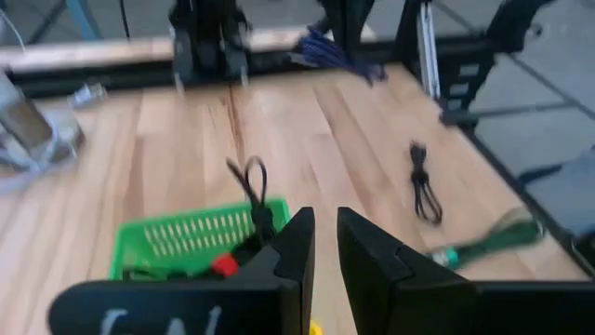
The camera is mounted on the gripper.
The red strap: how far in front of the fingers, along the direction the hand points? Roughly is fine. approximately 12 centimeters
Relative to the gripper's current aim, how far over and up or down is the green plastic basket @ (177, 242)? Roughly is fine. left: 13 centimeters and down: 11 centimeters
How much farther forward along the gripper's pointing direction is the green plastic basket than the fingertips? Roughly is fine. approximately 15 centimeters
